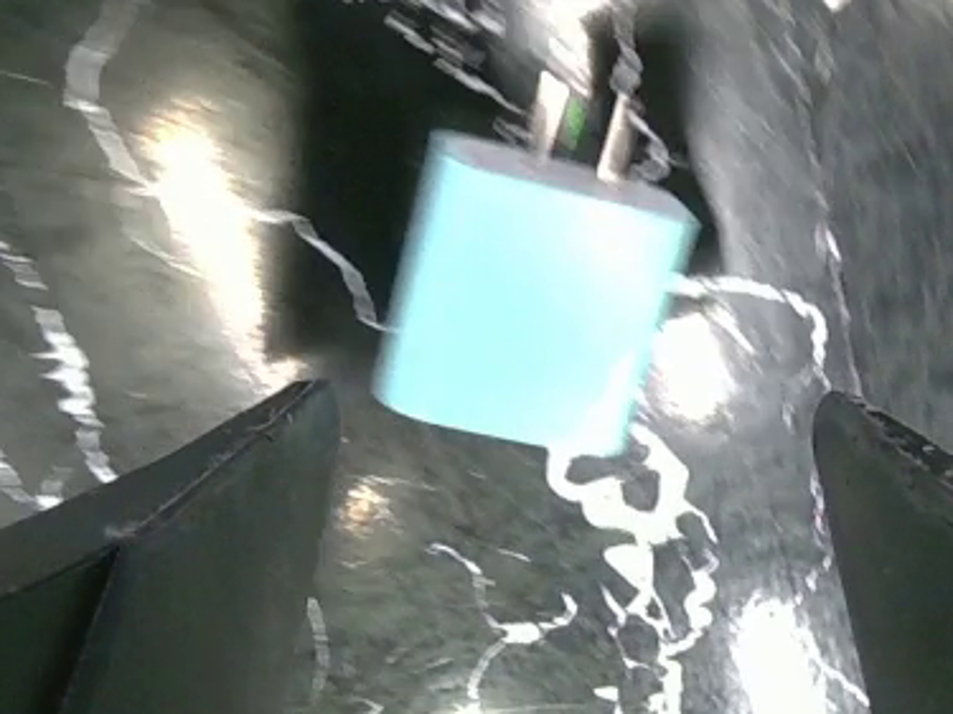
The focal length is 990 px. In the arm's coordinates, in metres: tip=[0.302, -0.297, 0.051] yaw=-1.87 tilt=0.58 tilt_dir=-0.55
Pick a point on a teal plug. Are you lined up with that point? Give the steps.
Teal plug: at (532, 290)
Where the gripper would land: (566, 387)
Error right in the picture ≈ -0.006 m
Error up in the picture ≈ 0.017 m
Picture right, in the arm's axes = (cos(yaw), sin(yaw)) = (cos(-1.87), sin(-1.87)) = (-0.295, -0.956)
Picture up, in the arm's axes = (-sin(yaw), cos(yaw)) = (0.956, -0.295)
Move = error right × picture right + error up × picture up = -0.006 × (-0.295, -0.956) + 0.017 × (0.956, -0.295) = (0.018, 0.001) m
Target = tip + move = (0.302, -0.297) + (0.018, 0.001) = (0.320, -0.296) m
Distance to move = √(0.018² + 0.001²) = 0.018 m
Lined up (within 0.02 m)? 0.018 < 0.02, so yes
